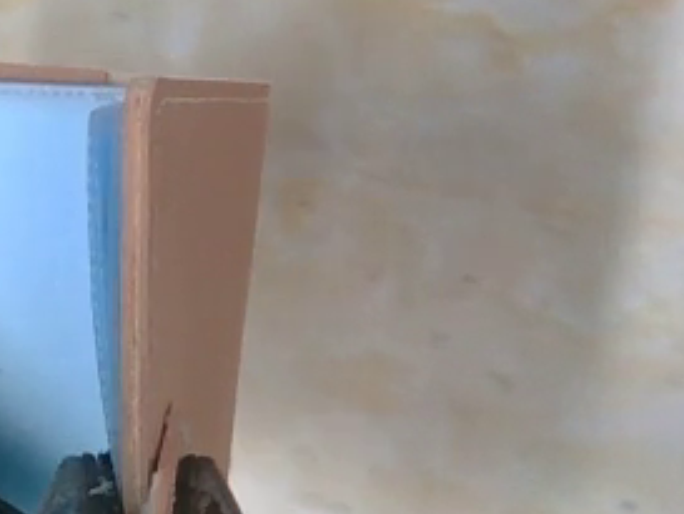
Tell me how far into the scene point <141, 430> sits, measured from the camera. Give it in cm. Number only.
12.8
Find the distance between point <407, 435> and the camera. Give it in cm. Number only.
26.1
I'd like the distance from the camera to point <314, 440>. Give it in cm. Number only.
27.0
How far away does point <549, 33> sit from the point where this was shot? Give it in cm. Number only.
25.2
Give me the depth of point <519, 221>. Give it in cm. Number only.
25.3
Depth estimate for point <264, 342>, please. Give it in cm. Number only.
27.5
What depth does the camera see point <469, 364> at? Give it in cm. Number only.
25.6
